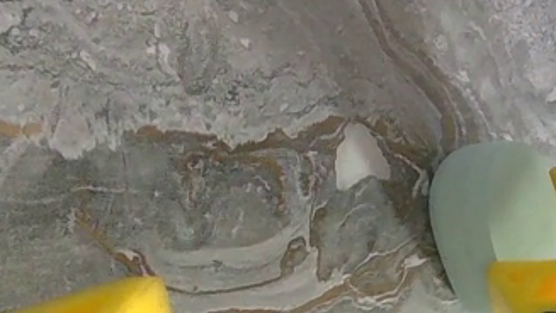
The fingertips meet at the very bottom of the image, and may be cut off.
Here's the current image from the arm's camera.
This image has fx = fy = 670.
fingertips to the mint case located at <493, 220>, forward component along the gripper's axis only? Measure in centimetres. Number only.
8.6

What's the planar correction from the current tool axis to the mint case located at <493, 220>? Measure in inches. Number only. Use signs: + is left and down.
(-1.3, 2.1)

